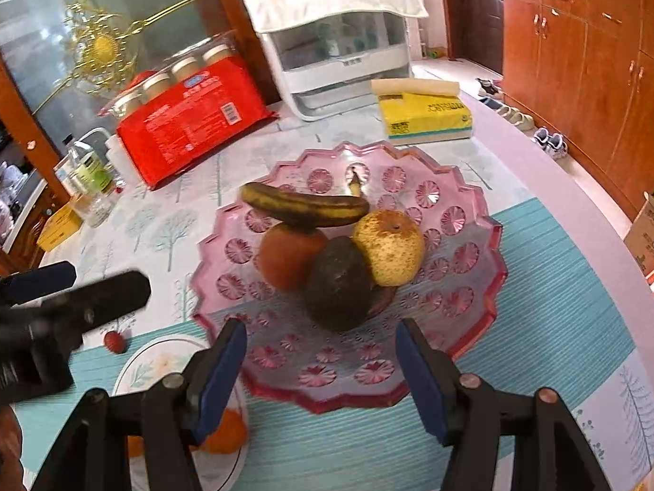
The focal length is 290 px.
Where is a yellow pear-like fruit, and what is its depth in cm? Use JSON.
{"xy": [391, 240], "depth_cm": 22.9}
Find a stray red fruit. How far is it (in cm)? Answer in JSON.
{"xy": [115, 343], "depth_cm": 28.2}
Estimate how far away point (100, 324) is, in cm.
8.3
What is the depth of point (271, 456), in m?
0.20
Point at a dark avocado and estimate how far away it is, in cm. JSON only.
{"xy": [338, 287], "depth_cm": 21.6}
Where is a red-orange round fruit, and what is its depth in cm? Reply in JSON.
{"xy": [289, 251], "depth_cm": 25.2}
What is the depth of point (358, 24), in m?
0.38
